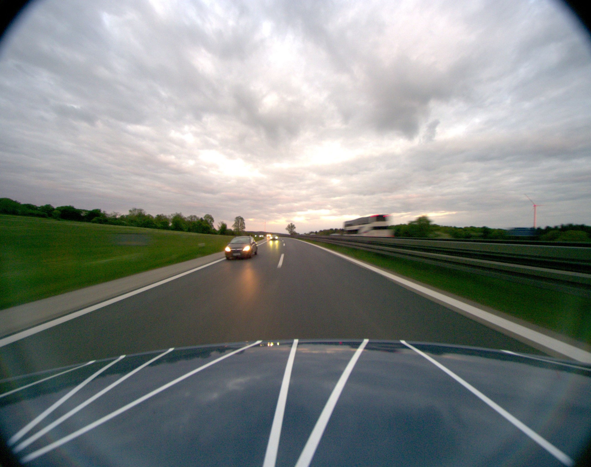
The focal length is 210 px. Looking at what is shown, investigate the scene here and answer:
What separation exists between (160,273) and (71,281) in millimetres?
2797

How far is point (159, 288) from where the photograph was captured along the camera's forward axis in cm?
696

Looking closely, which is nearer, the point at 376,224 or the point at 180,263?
the point at 180,263

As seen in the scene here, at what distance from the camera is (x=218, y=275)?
8.81 metres

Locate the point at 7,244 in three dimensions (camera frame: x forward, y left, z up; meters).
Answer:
(18.64, 25.93, -0.74)

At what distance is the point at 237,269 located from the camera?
10.1m

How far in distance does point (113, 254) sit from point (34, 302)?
14.9 metres

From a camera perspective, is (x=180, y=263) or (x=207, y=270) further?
(x=180, y=263)

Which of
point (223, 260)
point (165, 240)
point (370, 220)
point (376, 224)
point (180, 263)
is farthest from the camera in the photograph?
point (165, 240)

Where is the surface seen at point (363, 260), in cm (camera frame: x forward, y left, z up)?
(1114, -356, -133)

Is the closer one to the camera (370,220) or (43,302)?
(43,302)

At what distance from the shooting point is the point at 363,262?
10628 millimetres

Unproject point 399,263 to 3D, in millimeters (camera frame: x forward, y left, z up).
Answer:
(8811, -4380, -1186)

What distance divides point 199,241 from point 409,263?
42.3 meters

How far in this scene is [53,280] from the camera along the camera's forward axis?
7157 millimetres

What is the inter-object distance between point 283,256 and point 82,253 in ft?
55.9

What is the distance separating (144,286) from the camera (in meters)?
7.30

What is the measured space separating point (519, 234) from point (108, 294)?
28.2m

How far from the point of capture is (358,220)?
3392 cm

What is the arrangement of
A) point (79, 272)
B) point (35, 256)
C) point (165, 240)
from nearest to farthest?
point (79, 272) → point (35, 256) → point (165, 240)

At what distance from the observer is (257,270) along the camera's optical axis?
9600 mm

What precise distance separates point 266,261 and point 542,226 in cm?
2323

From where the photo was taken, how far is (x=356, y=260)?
11.7m
